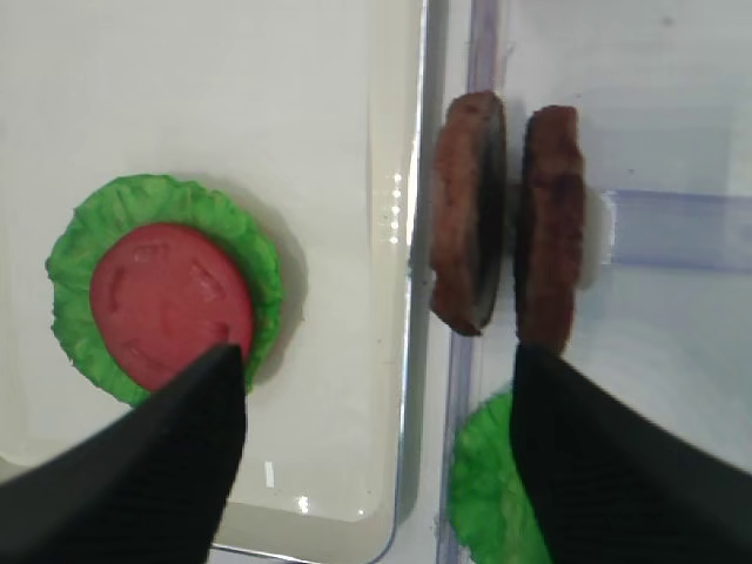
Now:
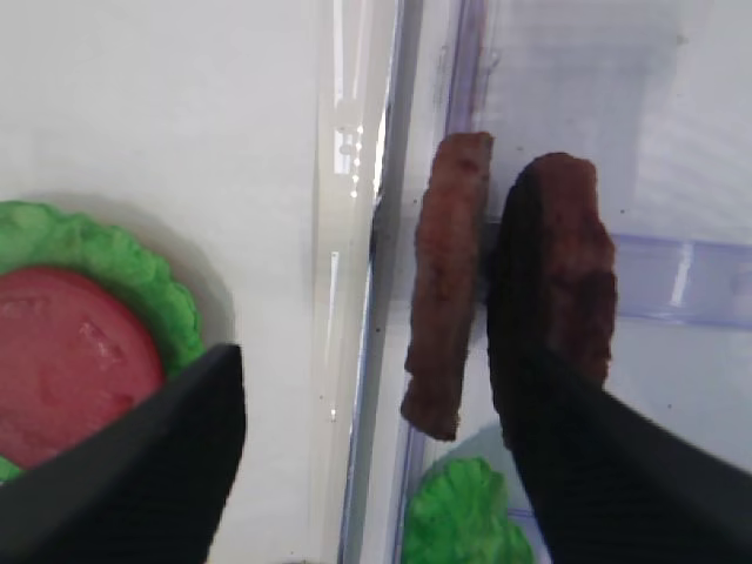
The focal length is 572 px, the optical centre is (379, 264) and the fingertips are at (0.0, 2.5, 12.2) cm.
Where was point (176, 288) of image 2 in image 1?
[262, 239]
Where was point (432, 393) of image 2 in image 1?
[450, 283]
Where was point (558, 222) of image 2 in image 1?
[539, 144]
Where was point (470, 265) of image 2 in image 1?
[471, 177]
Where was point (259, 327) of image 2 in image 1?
[327, 279]
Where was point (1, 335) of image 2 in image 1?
[132, 277]
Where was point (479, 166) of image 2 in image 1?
[480, 109]
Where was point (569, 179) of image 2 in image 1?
[553, 117]
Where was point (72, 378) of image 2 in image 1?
[184, 311]
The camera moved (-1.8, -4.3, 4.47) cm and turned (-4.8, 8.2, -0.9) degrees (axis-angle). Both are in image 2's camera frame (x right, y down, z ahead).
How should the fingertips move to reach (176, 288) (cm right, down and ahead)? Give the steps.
Same point in image 1: (262, 239)
Lens distortion: small
Without the rotation = (262, 239) rotated by (4.8, -8.2, 0.9) degrees = (173, 186)
Shift in y = 186 − 288 = -102 px
Pixels from centre = 186 − 264 = -78 px
Depth = (focal length × move down − pixels from centre × move ahead) / shift = (572 × (-4.3) − (-78) × 4.47) / (-102) = (-2459.6 − (-348.66)) / (-102) = -2110.94 / (-102) = 20.7 cm
Right of the camera = (x − centre x) × depth / focal length = (176 − 379) × 20.7 / 572 = -7.3 cm
Down from the camera = (y − centre y) × depth / focal length = (288 − 264) × 20.7 / 572 = 0.9 cm
Offset = (right, down, depth) − fingertips = (-7.3, 0.9, 20.7) − (0.0, 2.5, 12.2) = (-7.3, -1.6, 8.5) cm
Is that point where the fingertips would close? no
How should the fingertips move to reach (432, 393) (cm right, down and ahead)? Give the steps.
Same point in image 1: (450, 283)
Lens distortion: small
Without the rotation = (450, 283) rotated by (4.8, -8.2, 0.9) degrees = (368, 235)
Shift in y = 235 − 393 = -158 px
Pixels from centre = 235 − 264 = -29 px
Depth = (focal length × move down − pixels from centre × move ahead) / shift = (572 × (-4.3) − (-29) × 4.47) / (-158) = (-2459.6 − (-129.63)) / (-158) = -2329.97 / (-158) = 14.7 cm
Right of the camera = (x − centre x) × depth / focal length = (432 − 379) × 14.7 / 572 = 1.4 cm
Down from the camera = (y − centre y) × depth / focal length = (393 − 264) × 14.7 / 572 = 3.3 cm
Offset = (right, down, depth) − fingertips = (1.4, 3.3, 14.7) − (0.0, 2.5, 12.2) = (1.4, 0.8, 2.5) cm
Is that point where the fingertips would close? no
